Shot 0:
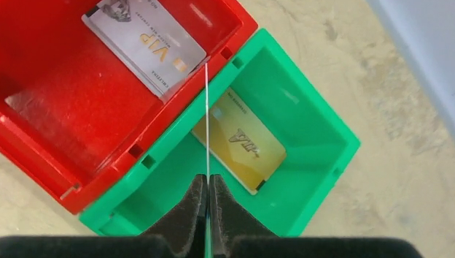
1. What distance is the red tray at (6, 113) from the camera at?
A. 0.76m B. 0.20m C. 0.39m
B
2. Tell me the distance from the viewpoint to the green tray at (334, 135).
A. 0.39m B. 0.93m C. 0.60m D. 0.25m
D
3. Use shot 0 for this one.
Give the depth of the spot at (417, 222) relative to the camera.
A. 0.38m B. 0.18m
A
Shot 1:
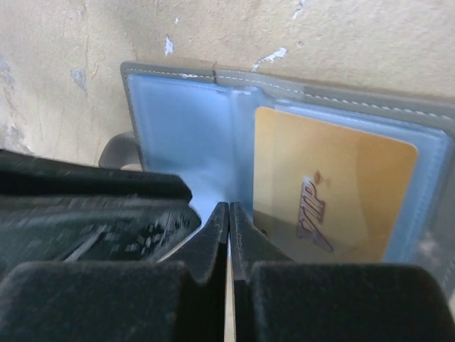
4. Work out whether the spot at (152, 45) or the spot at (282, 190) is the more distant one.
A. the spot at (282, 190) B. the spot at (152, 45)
B
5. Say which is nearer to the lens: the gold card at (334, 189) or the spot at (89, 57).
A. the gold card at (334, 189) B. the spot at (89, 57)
A
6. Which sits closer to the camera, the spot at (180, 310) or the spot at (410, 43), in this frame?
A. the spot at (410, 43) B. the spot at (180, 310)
B
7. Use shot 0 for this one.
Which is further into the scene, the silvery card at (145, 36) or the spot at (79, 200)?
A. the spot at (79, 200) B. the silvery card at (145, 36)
B
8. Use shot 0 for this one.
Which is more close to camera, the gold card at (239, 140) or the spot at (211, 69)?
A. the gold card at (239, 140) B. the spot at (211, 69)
B
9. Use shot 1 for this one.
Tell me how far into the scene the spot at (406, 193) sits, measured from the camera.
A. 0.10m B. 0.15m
A
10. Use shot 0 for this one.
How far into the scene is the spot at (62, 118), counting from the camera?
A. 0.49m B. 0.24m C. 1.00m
B
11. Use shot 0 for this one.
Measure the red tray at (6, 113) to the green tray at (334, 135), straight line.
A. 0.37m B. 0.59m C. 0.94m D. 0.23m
D
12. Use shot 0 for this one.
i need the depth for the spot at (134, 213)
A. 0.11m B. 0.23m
B
